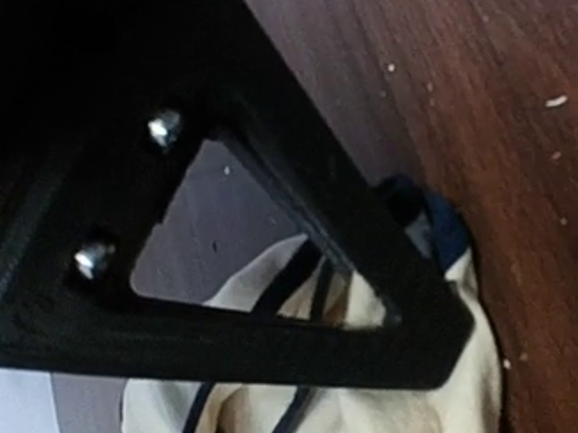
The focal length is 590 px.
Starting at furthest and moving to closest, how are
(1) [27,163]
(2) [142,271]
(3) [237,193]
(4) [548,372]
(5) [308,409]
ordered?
(2) [142,271] > (3) [237,193] > (5) [308,409] > (4) [548,372] > (1) [27,163]

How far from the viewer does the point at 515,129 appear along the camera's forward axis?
4.10 inches

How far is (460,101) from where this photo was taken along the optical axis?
0.12 meters

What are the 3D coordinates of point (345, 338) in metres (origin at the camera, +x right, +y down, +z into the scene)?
(0.009, 0.020, 0.094)

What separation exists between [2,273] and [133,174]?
2.2 centimetres

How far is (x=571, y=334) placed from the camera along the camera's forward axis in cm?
9.2

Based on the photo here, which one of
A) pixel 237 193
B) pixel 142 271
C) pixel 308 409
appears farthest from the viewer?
pixel 142 271

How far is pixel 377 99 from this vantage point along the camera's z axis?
14.0 centimetres

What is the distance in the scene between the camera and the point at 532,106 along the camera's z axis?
10.0cm

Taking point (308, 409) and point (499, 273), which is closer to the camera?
point (499, 273)

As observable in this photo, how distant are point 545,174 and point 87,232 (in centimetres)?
7.6

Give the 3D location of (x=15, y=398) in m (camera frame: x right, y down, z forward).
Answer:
(-0.307, 0.193, 0.593)

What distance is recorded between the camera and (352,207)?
9.4cm

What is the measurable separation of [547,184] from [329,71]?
0.251 ft

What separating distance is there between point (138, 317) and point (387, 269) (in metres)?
0.04

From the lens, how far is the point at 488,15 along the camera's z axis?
0.11 m

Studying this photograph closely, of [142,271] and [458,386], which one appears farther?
[142,271]

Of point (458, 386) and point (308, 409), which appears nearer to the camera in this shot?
point (458, 386)

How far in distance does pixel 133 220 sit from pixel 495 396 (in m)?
0.07

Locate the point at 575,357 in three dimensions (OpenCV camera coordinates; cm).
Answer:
(4.8, 2.4, 9.1)

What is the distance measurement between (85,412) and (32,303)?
0.41 metres

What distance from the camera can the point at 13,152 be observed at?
74 mm

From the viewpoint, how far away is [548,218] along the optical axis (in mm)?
97
